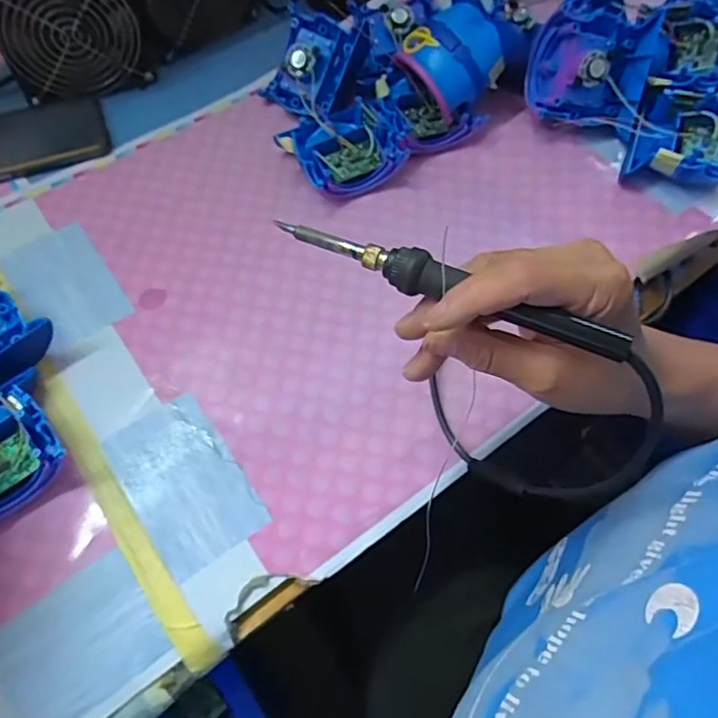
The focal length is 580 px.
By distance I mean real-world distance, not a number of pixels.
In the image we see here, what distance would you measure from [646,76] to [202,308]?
0.401 metres

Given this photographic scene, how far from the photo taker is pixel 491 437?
15.56 inches

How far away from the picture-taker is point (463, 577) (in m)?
0.448

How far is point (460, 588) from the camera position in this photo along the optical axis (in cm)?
44.5

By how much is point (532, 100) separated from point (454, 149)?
0.240 feet

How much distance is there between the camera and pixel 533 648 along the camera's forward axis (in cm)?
28.1

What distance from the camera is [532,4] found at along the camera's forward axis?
59.6cm

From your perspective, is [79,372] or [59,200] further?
[59,200]

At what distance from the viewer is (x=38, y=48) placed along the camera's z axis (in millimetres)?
487

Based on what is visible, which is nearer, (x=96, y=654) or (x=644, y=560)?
(x=644, y=560)

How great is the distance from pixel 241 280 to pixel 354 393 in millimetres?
125

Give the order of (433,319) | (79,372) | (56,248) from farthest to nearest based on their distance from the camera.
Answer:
1. (56,248)
2. (79,372)
3. (433,319)

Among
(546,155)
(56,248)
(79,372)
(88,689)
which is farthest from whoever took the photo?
(546,155)

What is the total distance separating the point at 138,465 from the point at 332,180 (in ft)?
0.871

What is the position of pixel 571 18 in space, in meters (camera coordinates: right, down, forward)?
(0.167, -0.268, 0.462)

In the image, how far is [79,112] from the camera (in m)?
0.526

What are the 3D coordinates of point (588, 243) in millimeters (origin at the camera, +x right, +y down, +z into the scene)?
(111, -56, 285)

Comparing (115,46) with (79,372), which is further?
(115,46)

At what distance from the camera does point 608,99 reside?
486 mm

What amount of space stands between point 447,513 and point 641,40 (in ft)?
1.355

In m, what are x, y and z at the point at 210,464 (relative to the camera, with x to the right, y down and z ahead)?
(-0.097, 0.068, 0.379)

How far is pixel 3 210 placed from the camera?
0.475 meters

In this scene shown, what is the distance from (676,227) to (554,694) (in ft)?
1.192
